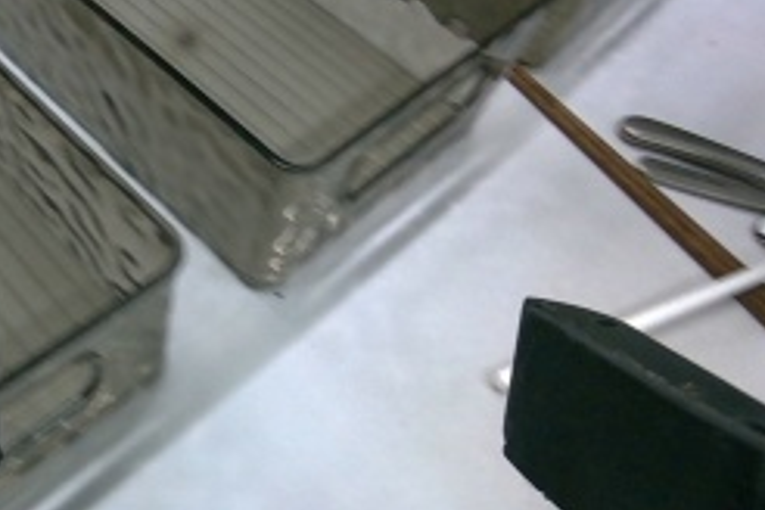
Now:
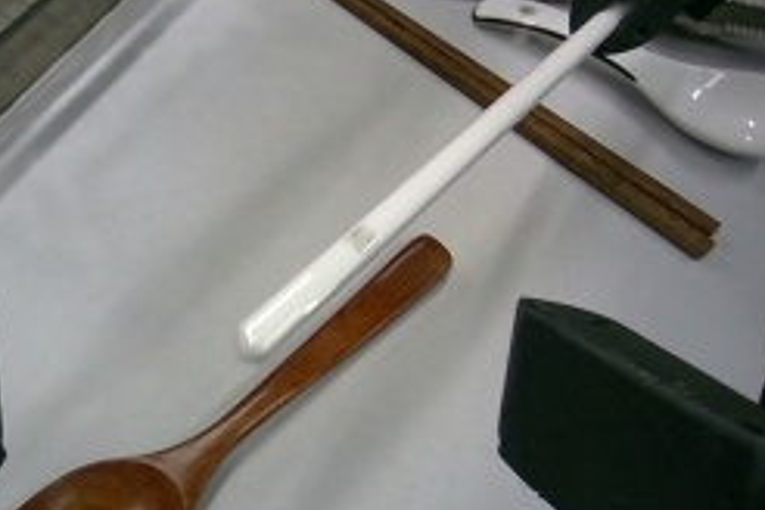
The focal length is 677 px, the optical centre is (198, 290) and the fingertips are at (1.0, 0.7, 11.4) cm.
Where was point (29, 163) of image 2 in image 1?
[352, 288]
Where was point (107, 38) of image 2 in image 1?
[422, 187]
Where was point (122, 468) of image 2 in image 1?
out of view
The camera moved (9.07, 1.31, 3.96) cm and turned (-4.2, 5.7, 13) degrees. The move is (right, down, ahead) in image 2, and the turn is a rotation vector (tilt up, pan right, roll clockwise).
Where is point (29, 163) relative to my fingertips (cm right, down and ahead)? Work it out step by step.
Match in image 1: (352, 288)
Lens distortion: small
Corrected for the turn = (352, 288) rotated by (4.2, -5.7, -13) degrees = (274, 212)
Disparity in x = 274 - 29 = 245 px
Pixels from centre = 274 - 198 = 76 px
Depth = (focal length * move right - pixels from centre * move ahead) / disparity = (677 * 9.07 - 76 * 3.96) / 245 = (6140.39 - 300.96) / 245 = 5839.43 / 245 = 23.8 cm
Right of the camera = (x - centre x) * depth / focal length = (29 - 198) * 23.8 / 677 = -5.9 cm
Down from the camera = (y - centre y) * depth / focal length = (163 - 290) * 23.8 / 677 = -4.5 cm
Offset = (right, down, depth) - fingertips = (-5.9, -4.5, 23.8) - (1.0, 0.7, 11.4) = (-6.9, -5.2, 12.4) cm
Between the fingers? no
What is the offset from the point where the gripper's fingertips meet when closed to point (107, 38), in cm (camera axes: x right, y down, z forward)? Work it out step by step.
Match in image 1: (422, 187)
Lens distortion: small
Corrected for the turn = (422, 187) rotated by (4.2, -5.7, -13) degrees = (319, 99)
Disparity in x = 319 - 107 = 212 px
Pixels from centre = 319 - 198 = 121 px
Depth = (focal length * move right - pixels from centre * move ahead) / disparity = (677 * 9.07 - 121 * 3.96) / 212 = (6140.39 - 479.16) / 212 = 5661.23 / 212 = 26.7 cm
Right of the camera = (x - centre x) * depth / focal length = (107 - 198) * 26.7 / 677 = -3.6 cm
Down from the camera = (y - centre y) * depth / focal length = (38 - 290) * 26.7 / 677 = -9.9 cm
Offset = (right, down, depth) - fingertips = (-3.6, -9.9, 26.7) - (1.0, 0.7, 11.4) = (-4.6, -10.6, 15.3) cm
Between the fingers? no
